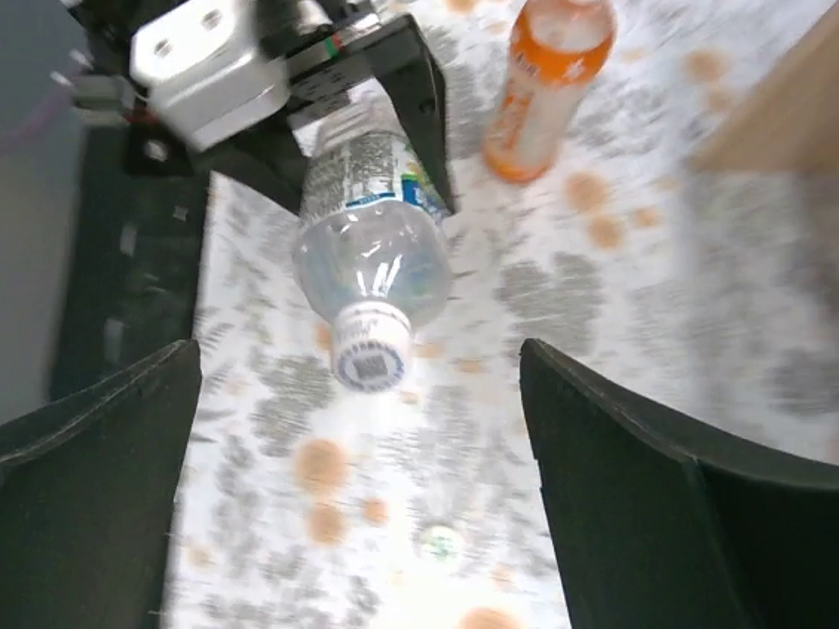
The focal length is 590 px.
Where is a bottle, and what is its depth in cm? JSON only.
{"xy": [563, 28], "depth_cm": 34.9}
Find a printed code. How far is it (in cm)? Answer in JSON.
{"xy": [369, 368], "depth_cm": 21.1}
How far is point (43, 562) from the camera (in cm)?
7.8
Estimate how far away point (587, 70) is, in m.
0.37
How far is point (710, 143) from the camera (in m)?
0.48
